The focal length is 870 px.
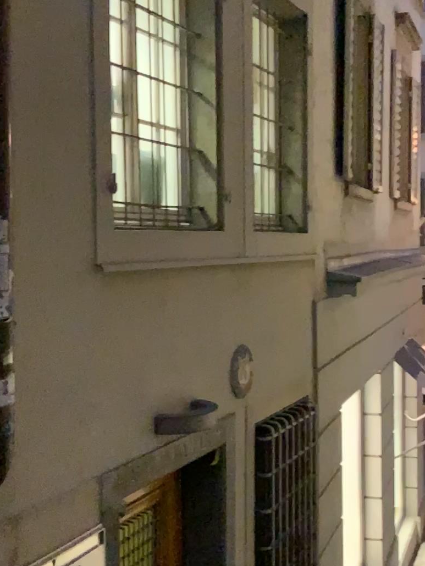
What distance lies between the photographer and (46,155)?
3027 millimetres

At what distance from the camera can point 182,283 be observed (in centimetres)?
401

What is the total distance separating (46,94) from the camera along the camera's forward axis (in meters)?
3.01

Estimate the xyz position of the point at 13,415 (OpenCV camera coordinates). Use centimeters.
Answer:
(-66, 44, 290)

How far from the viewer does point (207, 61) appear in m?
4.39

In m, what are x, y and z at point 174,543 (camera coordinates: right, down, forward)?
(-0.19, 1.30, 4.37)

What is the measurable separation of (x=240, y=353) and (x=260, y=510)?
3.19ft

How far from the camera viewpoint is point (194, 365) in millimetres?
4127

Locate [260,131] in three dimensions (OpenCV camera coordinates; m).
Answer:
(0.28, -0.87, 4.98)

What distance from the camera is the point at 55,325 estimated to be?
308 centimetres

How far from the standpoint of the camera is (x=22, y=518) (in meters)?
2.92

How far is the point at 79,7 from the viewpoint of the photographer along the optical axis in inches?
124

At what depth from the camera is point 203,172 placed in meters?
4.38
